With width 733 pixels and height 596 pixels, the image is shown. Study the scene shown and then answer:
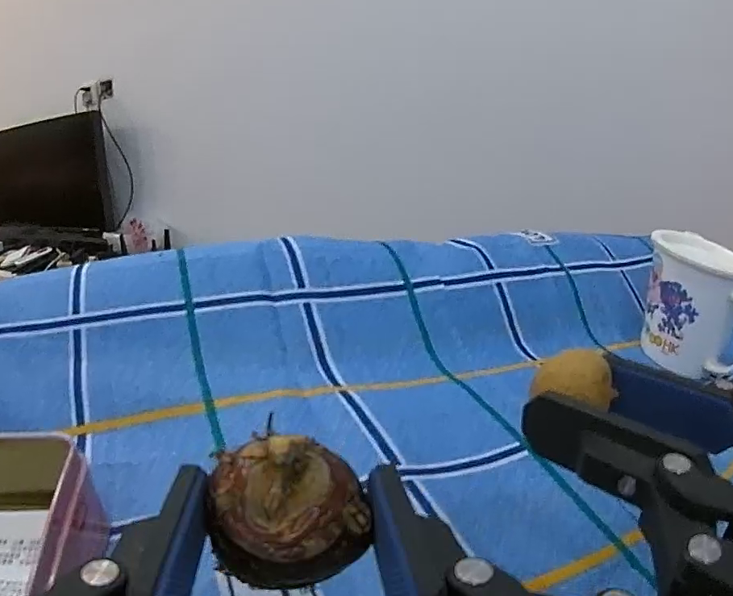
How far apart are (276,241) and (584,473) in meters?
0.290

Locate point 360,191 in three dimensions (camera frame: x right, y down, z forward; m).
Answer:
(-0.013, -0.298, 1.361)

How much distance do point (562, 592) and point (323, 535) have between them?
0.429 feet

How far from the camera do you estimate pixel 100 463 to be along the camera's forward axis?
0.707 feet

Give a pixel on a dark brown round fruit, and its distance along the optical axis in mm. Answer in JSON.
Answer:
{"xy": [290, 509], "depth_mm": 97}

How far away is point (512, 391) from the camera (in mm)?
300

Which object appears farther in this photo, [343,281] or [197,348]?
[343,281]

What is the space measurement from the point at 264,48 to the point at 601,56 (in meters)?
0.921

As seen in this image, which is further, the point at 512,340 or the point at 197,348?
the point at 512,340

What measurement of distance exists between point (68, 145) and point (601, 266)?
169.0 cm

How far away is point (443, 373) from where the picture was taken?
32.1 cm

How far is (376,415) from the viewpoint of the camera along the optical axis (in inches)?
10.58

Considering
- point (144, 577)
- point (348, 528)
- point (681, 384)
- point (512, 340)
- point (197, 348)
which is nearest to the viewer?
point (144, 577)

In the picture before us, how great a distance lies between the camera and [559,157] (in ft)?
3.824

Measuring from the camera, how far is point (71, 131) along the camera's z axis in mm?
1415

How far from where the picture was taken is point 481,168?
1.239 m

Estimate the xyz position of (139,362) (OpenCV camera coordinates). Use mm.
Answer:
(-137, 38, 274)

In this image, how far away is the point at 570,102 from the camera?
1.107 m
